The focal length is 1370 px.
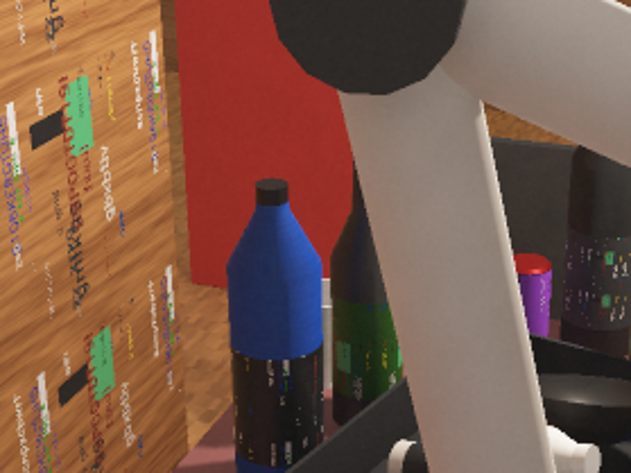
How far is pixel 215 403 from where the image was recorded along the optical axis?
2.860 m

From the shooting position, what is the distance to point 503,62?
74.8 centimetres

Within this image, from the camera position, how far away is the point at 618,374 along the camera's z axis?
142.2cm

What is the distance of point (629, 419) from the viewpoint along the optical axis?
1.257 m

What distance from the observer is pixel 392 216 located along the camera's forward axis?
798mm

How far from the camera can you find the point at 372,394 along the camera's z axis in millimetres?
1414

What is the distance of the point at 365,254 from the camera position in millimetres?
1360

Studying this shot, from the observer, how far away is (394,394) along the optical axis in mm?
1366

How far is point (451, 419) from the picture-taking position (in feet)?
2.750
